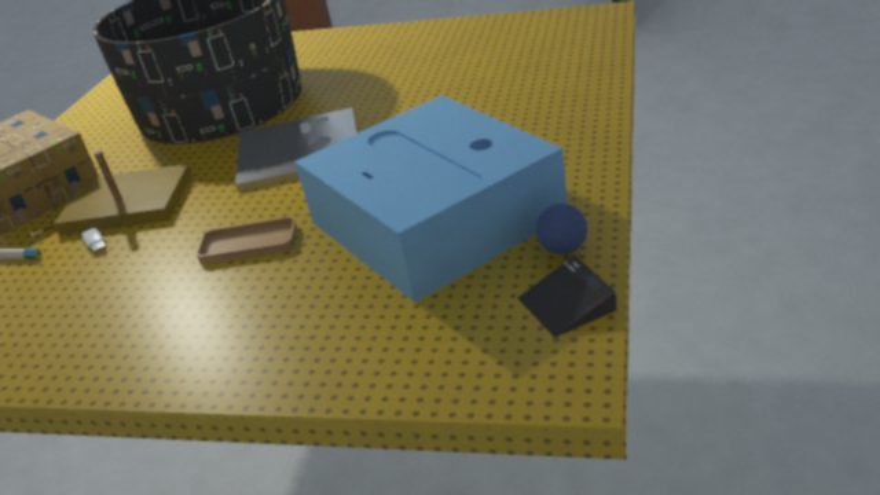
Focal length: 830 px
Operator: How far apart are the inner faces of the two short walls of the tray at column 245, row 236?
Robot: 3.4 inches.
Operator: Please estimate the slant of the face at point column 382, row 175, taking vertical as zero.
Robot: 90 deg.
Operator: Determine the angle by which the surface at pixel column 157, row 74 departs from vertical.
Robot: 2 deg.
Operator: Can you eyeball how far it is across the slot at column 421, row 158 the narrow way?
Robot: 1.3 inches.
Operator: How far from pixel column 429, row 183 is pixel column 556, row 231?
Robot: 4.4 inches.
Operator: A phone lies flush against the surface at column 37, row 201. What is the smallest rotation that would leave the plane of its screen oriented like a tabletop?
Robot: 90 deg.
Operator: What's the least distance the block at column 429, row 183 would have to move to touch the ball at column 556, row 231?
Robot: 0.6 inches.
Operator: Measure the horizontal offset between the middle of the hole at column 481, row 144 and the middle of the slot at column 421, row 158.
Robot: 2.1 inches.
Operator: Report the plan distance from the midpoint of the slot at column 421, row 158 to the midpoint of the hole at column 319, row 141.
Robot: 8.9 inches.
